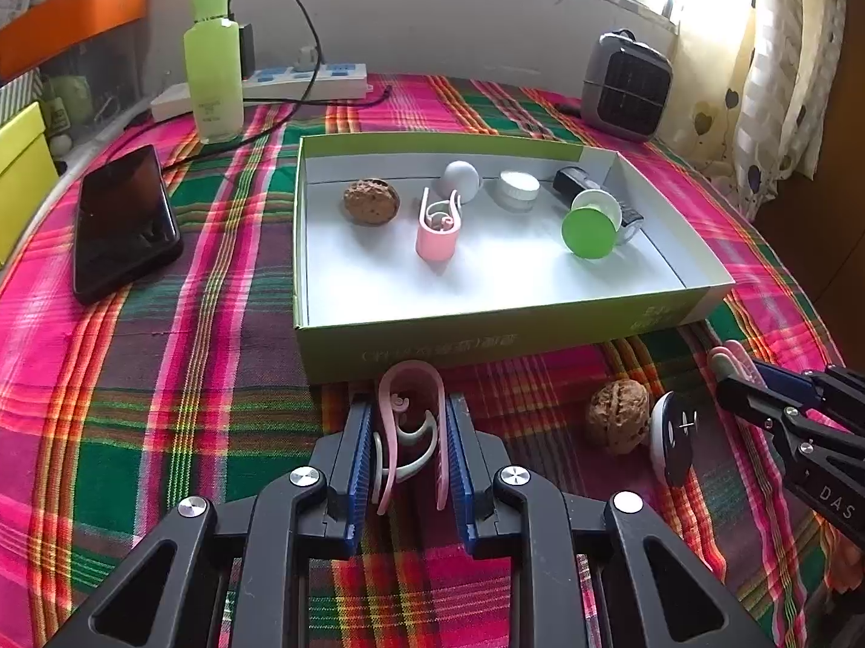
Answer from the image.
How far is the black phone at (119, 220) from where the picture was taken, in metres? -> Close to 0.182 metres.
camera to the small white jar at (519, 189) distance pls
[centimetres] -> 21.2 centimetres, roughly.
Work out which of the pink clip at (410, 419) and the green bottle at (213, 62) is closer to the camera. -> The closer one is the pink clip.
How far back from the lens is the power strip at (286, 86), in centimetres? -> Roughly 32.6 centimetres.
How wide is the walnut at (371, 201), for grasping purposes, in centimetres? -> Probably around 3.0 centimetres.
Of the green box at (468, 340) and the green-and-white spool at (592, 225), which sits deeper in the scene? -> The green-and-white spool.
